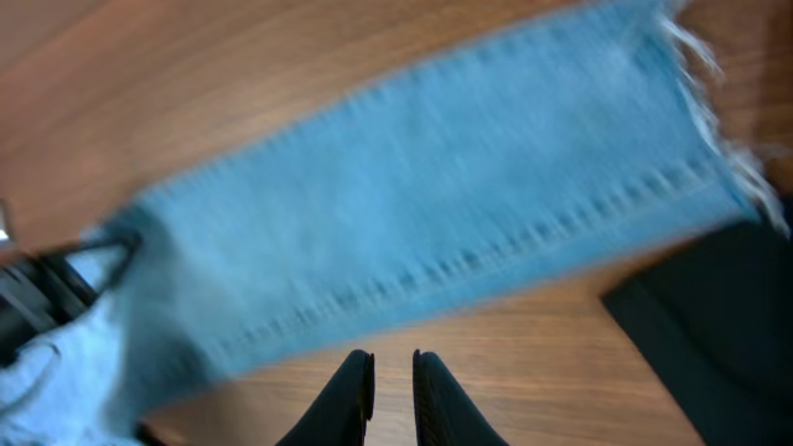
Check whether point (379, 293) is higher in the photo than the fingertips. yes
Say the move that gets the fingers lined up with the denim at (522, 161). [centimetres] 7.5 to the right; 0.5 up
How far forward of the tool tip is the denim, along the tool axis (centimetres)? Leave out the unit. 15.9
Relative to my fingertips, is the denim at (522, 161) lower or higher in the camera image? higher
